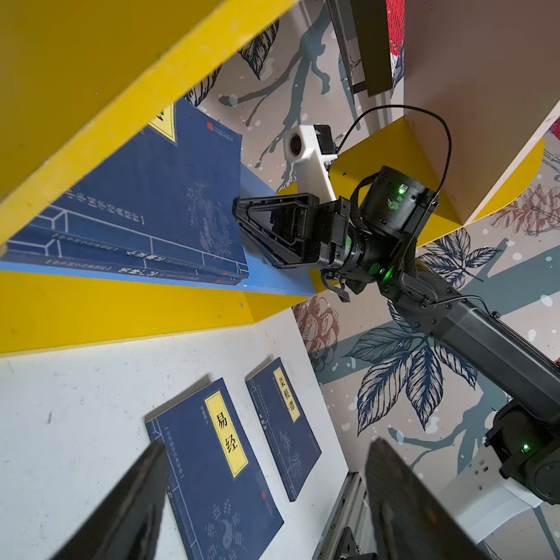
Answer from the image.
(1) Would cropping away the left half of the photo leave the top navy book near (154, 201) in it?
Solution: no
(2) Which side should I shove the top navy book from, left or right, so it slides out of the frame across the closer side edge?
Solution: right
